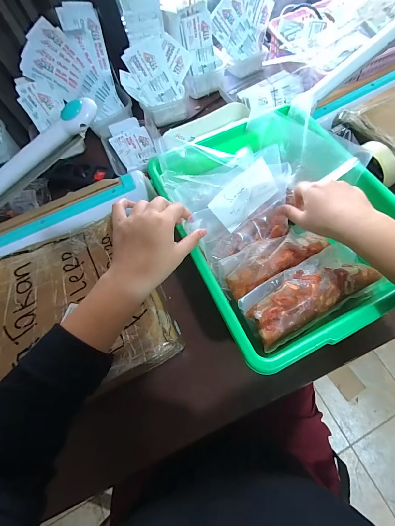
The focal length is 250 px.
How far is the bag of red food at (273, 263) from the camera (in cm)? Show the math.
Edge pixels: (231, 296), (326, 239)
Real span ≈ 18.2 cm
Span in the image = √((326 - 231)² + (296 - 239)²) = 111 px
Depth = focal length × real span / span in the image = 250 × 18.2 / 111 = 41.0 cm
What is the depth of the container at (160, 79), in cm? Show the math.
Edge pixels: (161, 33), (161, 126)
Real span ≈ 21.9 cm
Span in the image = 126 - 33 = 93 px
Depth = focal length × real span / span in the image = 250 × 21.9 / 93 = 58.9 cm
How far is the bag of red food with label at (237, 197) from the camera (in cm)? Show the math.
Edge pixels: (201, 249), (290, 167)
Real span ≈ 20.1 cm
Span in the image = √((290 - 201)² + (249 - 167)²) = 121 px
Depth = focal length × real span / span in the image = 250 × 20.1 / 121 = 41.5 cm
